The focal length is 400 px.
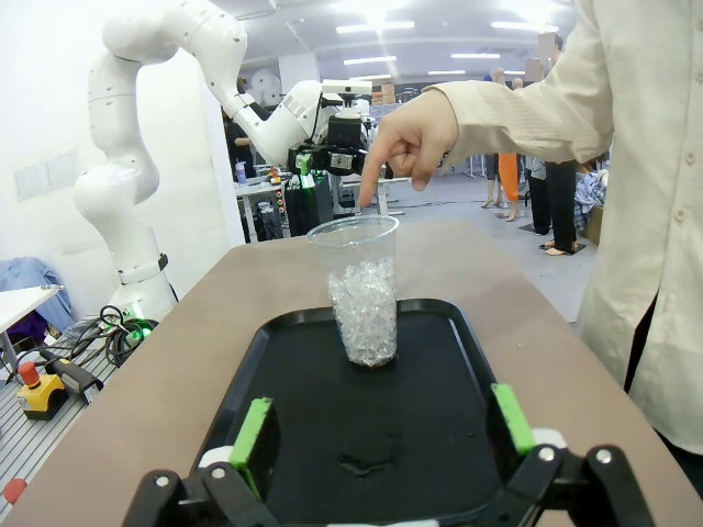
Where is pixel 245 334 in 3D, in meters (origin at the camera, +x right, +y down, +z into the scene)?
(-0.132, 0.078, 0.518)

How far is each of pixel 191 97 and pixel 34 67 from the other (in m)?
1.092

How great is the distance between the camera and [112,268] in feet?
6.522

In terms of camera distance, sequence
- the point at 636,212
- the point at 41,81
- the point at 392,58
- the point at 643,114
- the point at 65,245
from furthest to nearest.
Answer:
1. the point at 392,58
2. the point at 65,245
3. the point at 41,81
4. the point at 636,212
5. the point at 643,114

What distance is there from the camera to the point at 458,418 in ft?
1.017

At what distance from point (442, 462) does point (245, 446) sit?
206 millimetres

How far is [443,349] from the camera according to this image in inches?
16.16

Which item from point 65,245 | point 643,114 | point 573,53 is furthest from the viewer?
point 65,245

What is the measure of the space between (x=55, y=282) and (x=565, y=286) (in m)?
3.226

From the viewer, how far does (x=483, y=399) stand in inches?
12.84

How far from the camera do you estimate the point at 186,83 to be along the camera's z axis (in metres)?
1.564

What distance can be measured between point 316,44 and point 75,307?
174.98 inches

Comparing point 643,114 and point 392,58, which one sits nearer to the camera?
point 643,114

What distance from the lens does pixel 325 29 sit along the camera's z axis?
424.2cm

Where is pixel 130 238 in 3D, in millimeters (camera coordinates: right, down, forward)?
(-442, -77, 743)

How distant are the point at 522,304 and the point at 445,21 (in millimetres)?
4905

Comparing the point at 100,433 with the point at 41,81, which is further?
the point at 41,81

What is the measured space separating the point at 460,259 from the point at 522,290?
161 mm

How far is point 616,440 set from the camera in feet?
0.787

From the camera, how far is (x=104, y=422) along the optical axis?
0.363 metres

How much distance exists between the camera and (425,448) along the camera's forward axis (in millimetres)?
285

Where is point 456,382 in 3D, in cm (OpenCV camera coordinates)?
(10.4, 9.9, 35.5)

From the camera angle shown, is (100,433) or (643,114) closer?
(643,114)
